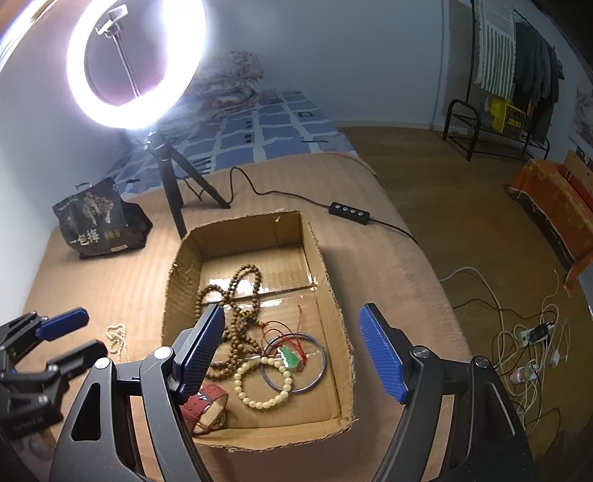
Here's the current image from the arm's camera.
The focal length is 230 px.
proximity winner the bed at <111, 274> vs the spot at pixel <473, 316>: the bed at <111, 274>
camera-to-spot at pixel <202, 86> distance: 781 mm
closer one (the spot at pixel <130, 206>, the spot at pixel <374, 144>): the spot at pixel <130, 206>
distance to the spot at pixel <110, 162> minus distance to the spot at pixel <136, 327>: 520 mm
